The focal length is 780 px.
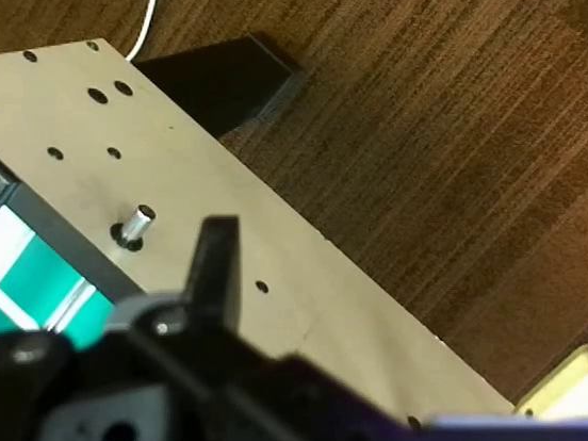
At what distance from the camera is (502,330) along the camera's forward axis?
52.57 inches

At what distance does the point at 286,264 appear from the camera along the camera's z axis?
27.76 inches

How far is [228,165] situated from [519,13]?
25.30 inches

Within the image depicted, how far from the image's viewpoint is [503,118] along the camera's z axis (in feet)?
4.06

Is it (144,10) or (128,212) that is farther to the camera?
(144,10)

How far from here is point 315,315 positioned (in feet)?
2.21

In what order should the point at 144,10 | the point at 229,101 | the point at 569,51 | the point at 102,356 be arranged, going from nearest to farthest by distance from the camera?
the point at 102,356 < the point at 229,101 < the point at 569,51 < the point at 144,10

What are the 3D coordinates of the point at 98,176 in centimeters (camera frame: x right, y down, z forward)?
(-15.2, -3.5, 60.9)

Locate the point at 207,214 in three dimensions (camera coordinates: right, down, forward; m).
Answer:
(-0.075, -0.006, 0.675)

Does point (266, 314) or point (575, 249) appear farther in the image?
point (575, 249)

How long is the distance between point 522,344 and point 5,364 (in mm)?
1312

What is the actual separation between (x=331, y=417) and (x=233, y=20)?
1275 mm

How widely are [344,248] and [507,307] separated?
0.29 meters

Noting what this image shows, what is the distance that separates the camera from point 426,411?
26.81 inches

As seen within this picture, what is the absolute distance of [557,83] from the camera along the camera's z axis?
1.20 metres

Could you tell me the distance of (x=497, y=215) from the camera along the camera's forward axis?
128.3 cm

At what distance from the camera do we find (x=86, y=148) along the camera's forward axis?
628mm

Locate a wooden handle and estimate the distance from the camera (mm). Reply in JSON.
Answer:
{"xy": [576, 386], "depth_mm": 515}
